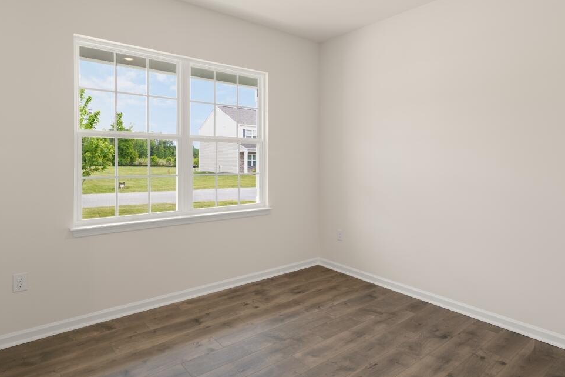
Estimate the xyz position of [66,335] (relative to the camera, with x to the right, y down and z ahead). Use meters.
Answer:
(-1.60, 1.09, 2.88)

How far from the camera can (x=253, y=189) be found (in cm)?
418

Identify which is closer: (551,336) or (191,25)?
(551,336)

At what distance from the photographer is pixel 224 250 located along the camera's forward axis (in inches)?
150

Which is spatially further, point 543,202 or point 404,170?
point 404,170

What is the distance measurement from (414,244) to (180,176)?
2.37m

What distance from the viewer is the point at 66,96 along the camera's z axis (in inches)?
112

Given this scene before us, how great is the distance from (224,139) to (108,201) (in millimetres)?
1254

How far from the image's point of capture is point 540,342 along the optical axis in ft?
8.80

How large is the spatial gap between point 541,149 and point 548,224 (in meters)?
0.56

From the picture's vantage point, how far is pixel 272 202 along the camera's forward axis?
4.20 metres

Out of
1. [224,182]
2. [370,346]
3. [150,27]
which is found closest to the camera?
[370,346]

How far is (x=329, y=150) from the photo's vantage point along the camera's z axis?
4.46 meters

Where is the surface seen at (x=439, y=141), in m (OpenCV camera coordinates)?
(1.46, -0.44, 3.30)

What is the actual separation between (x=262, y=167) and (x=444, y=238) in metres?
2.04

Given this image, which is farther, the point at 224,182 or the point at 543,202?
the point at 224,182

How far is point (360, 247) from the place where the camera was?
4132 millimetres

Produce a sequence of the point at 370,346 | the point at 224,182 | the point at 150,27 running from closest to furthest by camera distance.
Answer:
the point at 370,346 → the point at 150,27 → the point at 224,182

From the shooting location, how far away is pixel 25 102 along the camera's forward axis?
269 centimetres

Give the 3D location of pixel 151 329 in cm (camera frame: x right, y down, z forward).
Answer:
(-101, 109, 296)

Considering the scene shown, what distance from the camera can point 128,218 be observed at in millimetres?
3259

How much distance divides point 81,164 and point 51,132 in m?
0.34

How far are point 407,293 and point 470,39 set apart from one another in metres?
2.43
